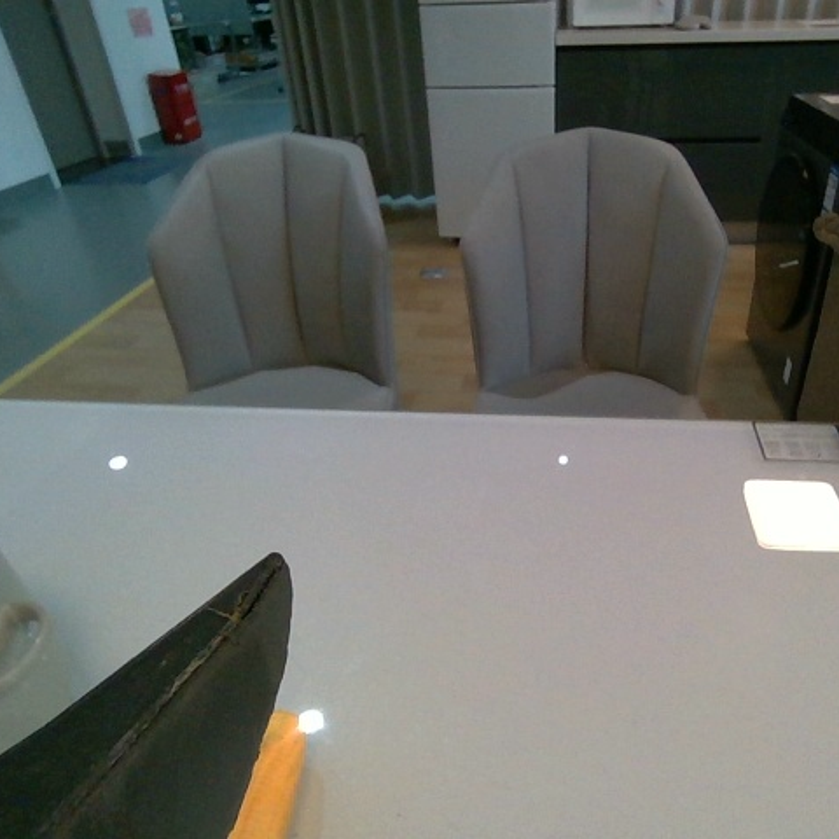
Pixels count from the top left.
lateral/vertical alignment correction for the corn @ (271,783)
15.2 cm to the left / 30.9 cm down
Going 30 cm along the direction the fingers point: short of the corn @ (271,783) still?
no
